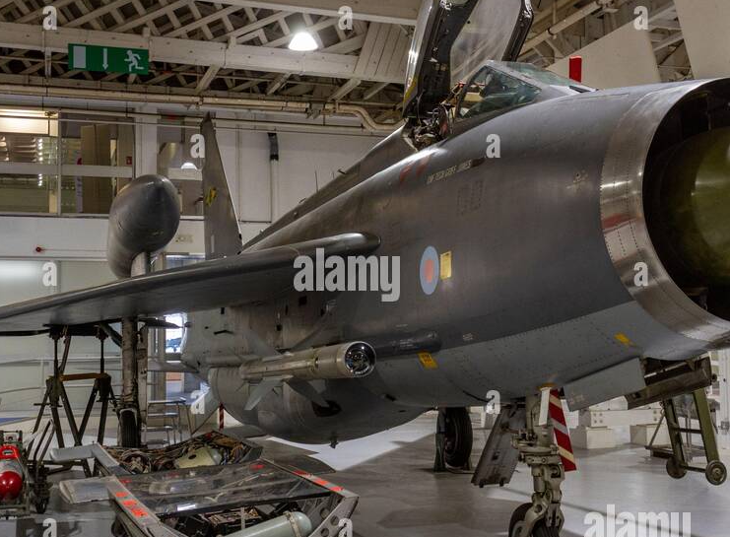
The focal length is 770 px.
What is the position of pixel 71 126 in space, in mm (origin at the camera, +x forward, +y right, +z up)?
(19560, -7469, 3581)

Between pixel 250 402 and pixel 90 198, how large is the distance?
14.9 meters

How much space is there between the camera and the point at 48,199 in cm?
1893

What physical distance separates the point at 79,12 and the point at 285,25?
13.9 ft

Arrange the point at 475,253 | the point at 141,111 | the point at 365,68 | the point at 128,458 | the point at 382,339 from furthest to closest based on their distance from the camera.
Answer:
the point at 141,111, the point at 365,68, the point at 128,458, the point at 382,339, the point at 475,253

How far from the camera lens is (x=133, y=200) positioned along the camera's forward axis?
7914 millimetres

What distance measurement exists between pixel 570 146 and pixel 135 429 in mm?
6001

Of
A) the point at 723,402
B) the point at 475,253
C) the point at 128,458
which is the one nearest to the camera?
the point at 475,253

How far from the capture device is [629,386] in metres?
4.06

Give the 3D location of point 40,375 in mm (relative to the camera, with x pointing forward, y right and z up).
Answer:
(18377, -7928, -2631)

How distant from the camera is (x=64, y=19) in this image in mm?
15619

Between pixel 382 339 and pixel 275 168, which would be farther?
pixel 275 168

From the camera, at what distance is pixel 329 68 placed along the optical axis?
16.2 meters

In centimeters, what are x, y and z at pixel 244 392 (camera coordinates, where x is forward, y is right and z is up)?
(824, -131, -136)

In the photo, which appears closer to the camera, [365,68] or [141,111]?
[365,68]

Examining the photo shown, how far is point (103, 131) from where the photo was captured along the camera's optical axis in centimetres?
2014

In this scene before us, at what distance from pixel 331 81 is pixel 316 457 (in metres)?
11.0

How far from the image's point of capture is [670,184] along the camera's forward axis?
3.29 m

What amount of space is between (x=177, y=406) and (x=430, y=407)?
6023 millimetres

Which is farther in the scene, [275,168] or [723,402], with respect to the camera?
[275,168]

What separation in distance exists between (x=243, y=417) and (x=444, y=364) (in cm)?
429

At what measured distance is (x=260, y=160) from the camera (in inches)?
810

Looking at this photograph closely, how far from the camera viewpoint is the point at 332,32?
52.8ft
